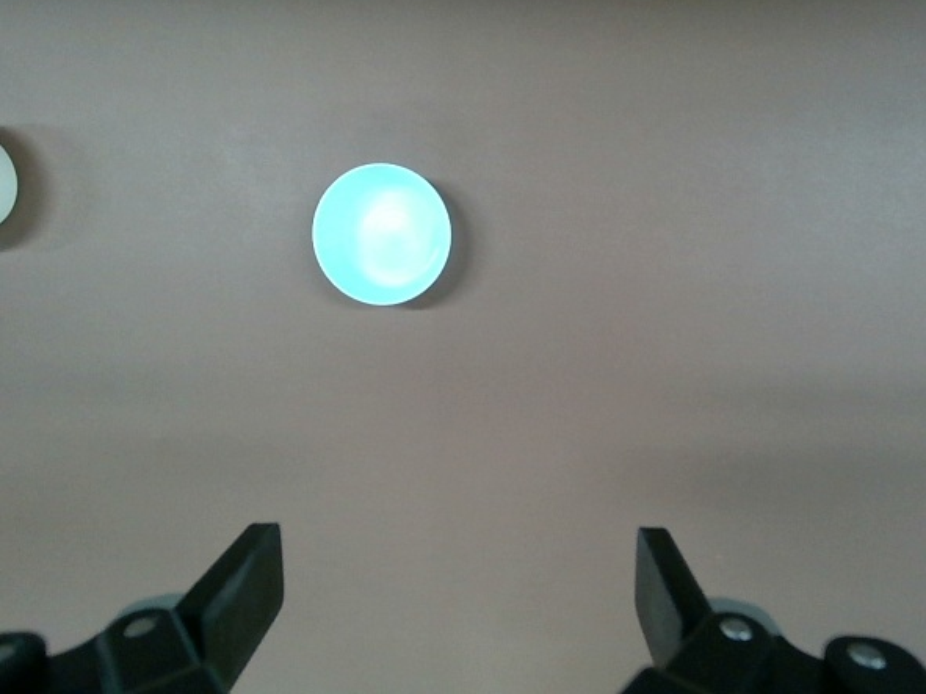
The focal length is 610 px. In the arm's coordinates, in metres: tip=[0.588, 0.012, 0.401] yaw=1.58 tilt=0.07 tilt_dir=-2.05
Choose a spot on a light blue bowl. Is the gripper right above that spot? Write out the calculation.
Light blue bowl: at (381, 220)
Where the gripper would land: (518, 348)
Offset right in the image ≈ -0.122 m
Offset up in the image ≈ 0.121 m
Image right, in the arm's axes = (cos(yaw), sin(yaw)) = (cos(1.58), sin(1.58)) = (-0.009, 1.000)
Image up, in the arm's axes = (-sin(yaw), cos(yaw)) = (-1.000, -0.009)
Move = offset right × image right + offset up × image up = -0.122 × (-0.009, 1.000) + 0.121 × (-1.000, -0.009) = (-0.120, -0.123) m
Goal = tip + move = (0.588, 0.012) + (-0.120, -0.123) = (0.468, -0.111) m
Distance to move = √((-0.120)² + (-0.123)²) = 0.172 m
Lined up (within 0.02 m)? 0.172 ≥ 0.02, so no
